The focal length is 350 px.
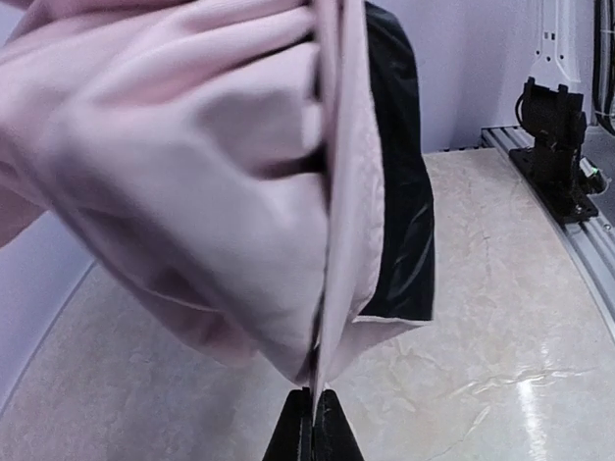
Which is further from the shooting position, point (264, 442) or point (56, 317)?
point (56, 317)

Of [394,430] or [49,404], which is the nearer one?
[394,430]

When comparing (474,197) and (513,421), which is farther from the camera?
(474,197)

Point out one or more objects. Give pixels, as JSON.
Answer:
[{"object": "umbrella", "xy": [188, 172]}]

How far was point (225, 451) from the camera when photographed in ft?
0.800

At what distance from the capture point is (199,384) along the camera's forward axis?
1.004 feet

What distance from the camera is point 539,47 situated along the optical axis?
1.041 feet

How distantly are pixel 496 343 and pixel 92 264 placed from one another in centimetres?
63.1

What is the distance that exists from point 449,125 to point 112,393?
0.700 meters

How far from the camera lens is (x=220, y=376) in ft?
1.017

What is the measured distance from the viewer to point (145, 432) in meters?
0.267

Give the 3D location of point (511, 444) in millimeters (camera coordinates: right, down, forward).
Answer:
(153, 160, 193)

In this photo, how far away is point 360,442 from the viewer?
23.2 cm

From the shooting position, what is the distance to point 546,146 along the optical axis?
382 millimetres

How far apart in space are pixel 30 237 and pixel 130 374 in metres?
0.307

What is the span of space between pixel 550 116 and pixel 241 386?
472mm

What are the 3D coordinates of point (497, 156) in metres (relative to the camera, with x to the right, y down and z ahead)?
(0.324, -0.126, 0.521)

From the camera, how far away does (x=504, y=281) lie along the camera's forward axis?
319mm
